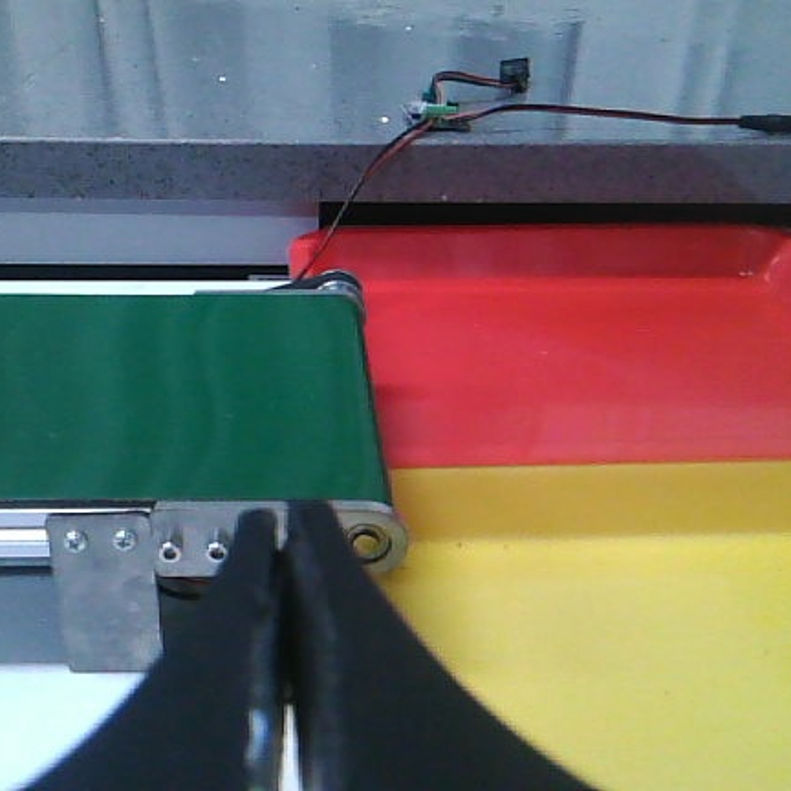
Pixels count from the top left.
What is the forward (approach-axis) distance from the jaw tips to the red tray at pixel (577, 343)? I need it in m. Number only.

0.381

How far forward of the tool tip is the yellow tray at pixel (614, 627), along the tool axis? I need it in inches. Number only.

6.8

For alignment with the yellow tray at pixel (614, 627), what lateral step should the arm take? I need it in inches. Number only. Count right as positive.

+4.6

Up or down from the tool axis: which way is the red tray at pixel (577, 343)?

down

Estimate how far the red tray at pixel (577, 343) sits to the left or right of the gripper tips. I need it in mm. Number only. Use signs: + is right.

+164

